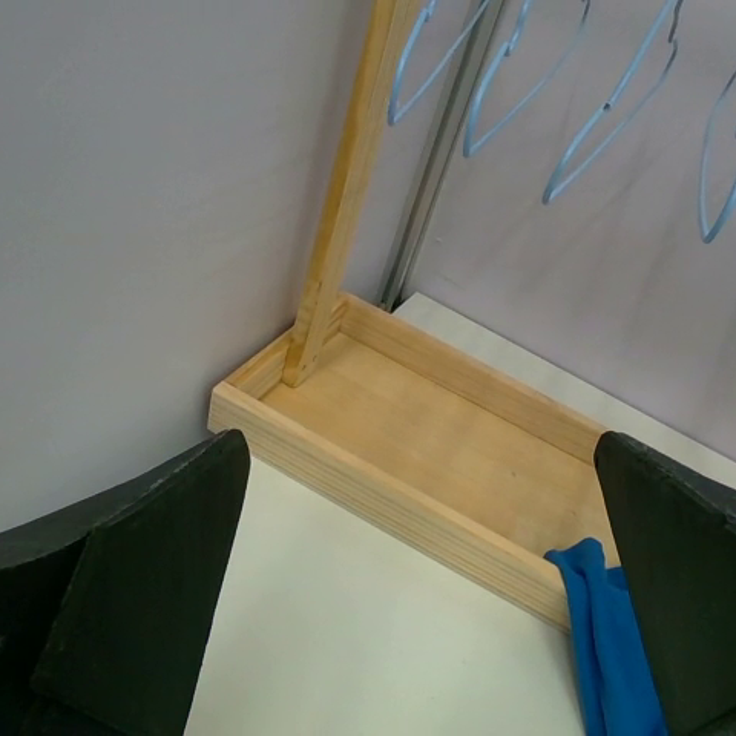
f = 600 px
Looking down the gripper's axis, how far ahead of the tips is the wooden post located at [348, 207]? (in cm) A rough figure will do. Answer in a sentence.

The fingertips would come level with the wooden post located at [348, 207] after a forward move of 36 centimeters.

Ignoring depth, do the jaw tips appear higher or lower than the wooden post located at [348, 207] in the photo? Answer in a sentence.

The jaw tips are lower in the photo.

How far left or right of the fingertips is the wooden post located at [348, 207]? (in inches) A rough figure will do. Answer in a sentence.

The TCP must translate sideways to align with the wooden post located at [348, 207], by 3 inches to the left.

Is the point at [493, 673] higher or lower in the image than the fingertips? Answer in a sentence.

The point at [493, 673] is lower in the image.

